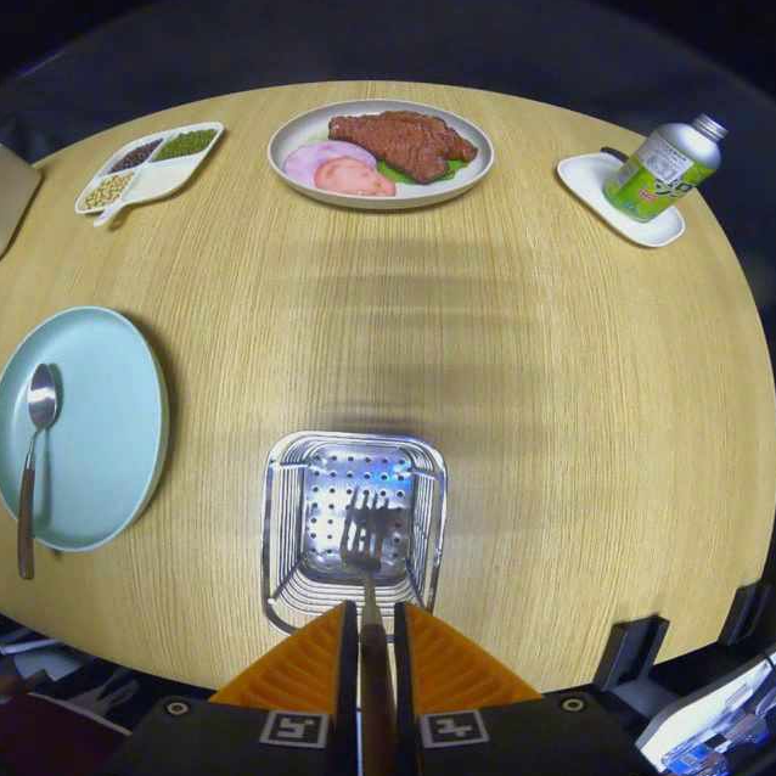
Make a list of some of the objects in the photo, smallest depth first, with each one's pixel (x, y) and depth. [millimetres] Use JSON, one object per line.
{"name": "spoon with wooden handle", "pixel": [41, 394], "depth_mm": 243}
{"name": "tomato slice", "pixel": [339, 174], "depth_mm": 252}

